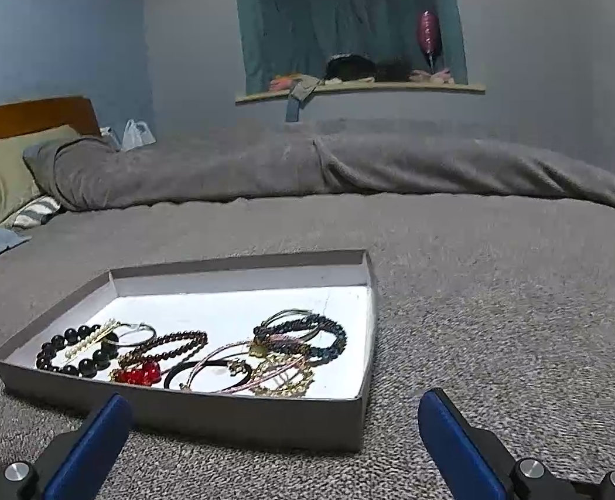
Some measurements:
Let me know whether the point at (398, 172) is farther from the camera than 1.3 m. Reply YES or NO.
NO
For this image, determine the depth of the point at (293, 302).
0.315 m
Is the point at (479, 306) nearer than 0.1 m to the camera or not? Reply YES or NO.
NO
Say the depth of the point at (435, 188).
0.689 m
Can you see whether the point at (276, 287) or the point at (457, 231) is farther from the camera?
The point at (457, 231)
